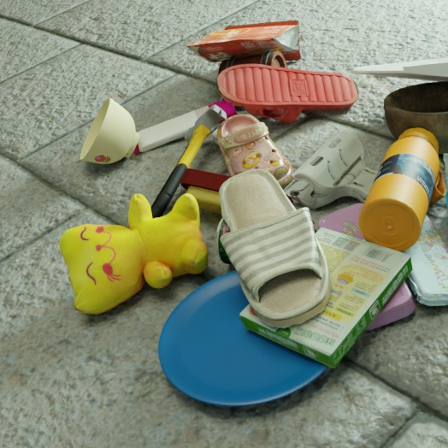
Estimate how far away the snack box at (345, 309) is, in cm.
91.0
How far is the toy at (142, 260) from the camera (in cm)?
105.3
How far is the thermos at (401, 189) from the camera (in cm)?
103.4
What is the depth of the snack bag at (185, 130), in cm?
140.9
